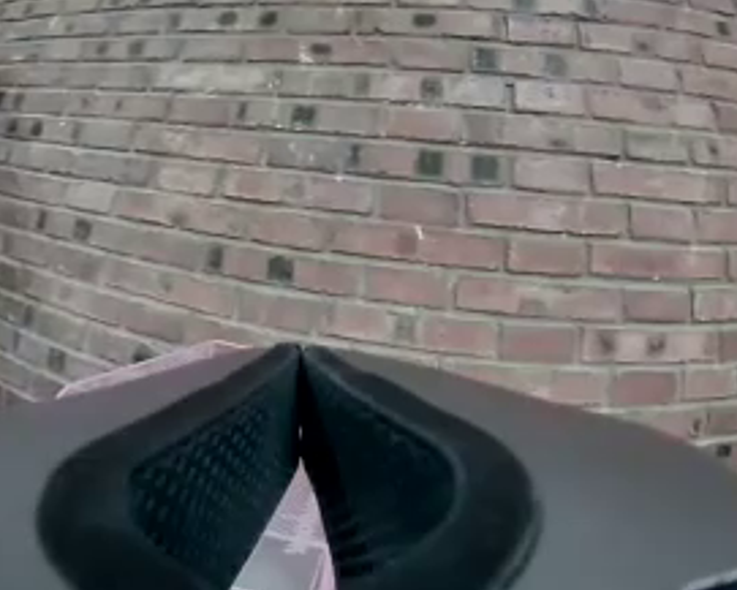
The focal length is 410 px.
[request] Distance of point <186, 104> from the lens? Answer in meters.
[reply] 0.580 m
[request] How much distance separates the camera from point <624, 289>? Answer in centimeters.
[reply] 57.5 cm
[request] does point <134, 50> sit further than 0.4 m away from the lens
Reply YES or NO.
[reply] YES
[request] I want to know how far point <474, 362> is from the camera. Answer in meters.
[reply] 0.590 m
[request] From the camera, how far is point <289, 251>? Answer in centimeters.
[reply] 58.9 cm
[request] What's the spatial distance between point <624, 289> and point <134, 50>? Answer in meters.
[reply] 0.909 m
